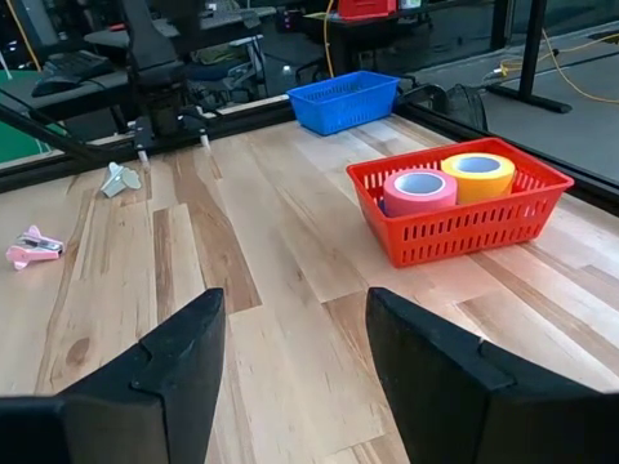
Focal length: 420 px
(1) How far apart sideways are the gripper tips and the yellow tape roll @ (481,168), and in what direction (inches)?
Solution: Right: 7.4 in
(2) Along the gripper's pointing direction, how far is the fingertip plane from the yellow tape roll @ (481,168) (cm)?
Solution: About 27.5 cm
